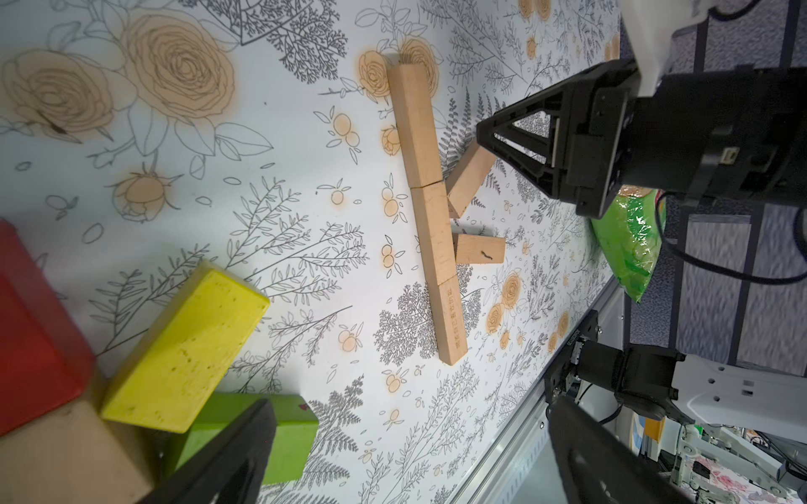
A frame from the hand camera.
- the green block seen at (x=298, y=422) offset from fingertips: Left by 57 mm, down by 54 mm, forward by 32 mm.
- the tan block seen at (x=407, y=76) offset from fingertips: Right by 0 mm, up by 100 mm, forward by 153 mm.
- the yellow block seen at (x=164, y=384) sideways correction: Left by 94 mm.
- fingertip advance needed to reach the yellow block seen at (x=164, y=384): 14 mm.
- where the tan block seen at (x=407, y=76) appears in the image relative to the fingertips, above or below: Above.
